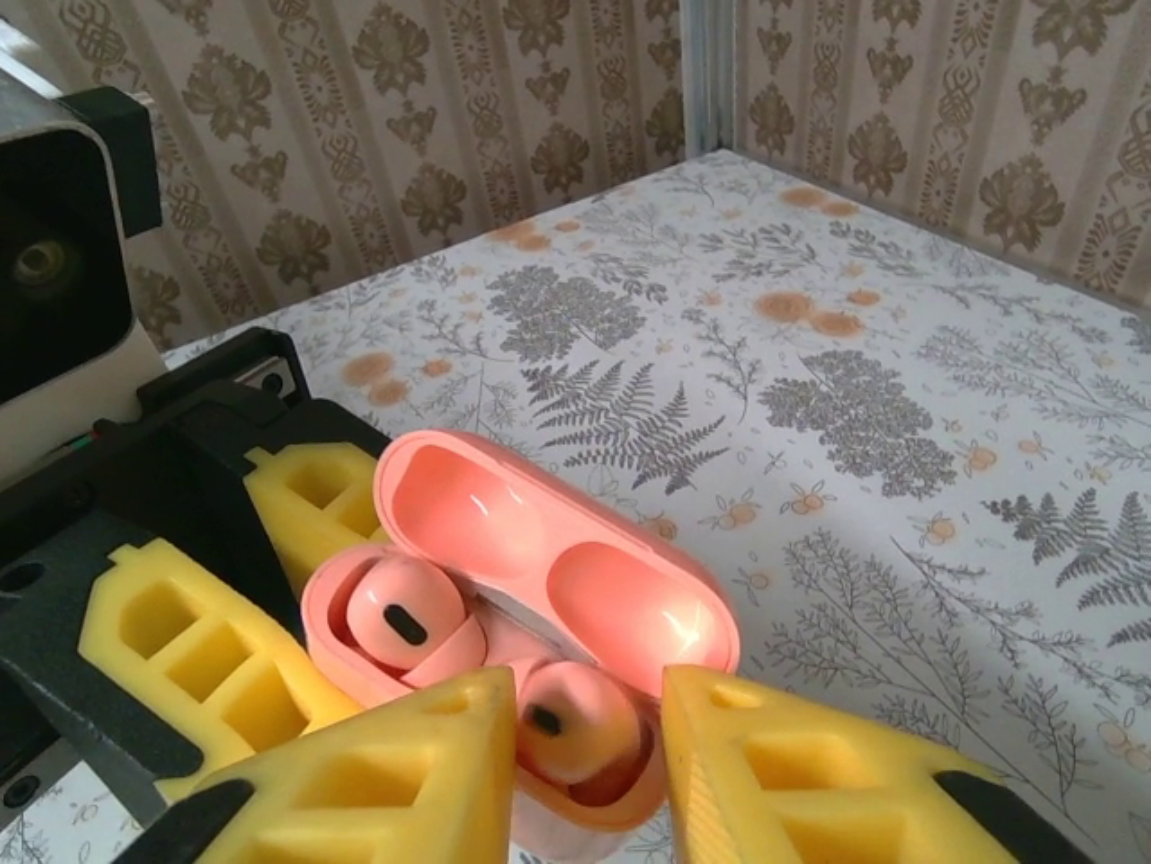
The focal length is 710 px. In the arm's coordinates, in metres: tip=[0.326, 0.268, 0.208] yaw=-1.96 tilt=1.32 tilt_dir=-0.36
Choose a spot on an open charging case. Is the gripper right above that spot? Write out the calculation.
Open charging case: at (551, 549)
Going straight down, the gripper lands at: (589, 699)
Error right in the image: about -0.004 m
Error up in the image: about 0.017 m
Image right, in the arm's axes = (cos(yaw), sin(yaw)) = (cos(-1.96), sin(-1.96)) = (-0.379, -0.925)
Image up, in the arm's axes = (-sin(yaw), cos(yaw)) = (0.925, -0.379)
Move = error right * image right + error up * image up = -0.004 * (-0.379, -0.925) + 0.017 * (0.925, -0.379) = (0.017, -0.003) m
Goal = tip + move = (0.326, 0.268) + (0.017, -0.003) = (0.343, 0.265) m
Distance to move = sqrt(0.017^2 + (-0.003)^2) = 0.017 m
Lined up (within 0.02 m)? 0.017 < 0.02, so yes
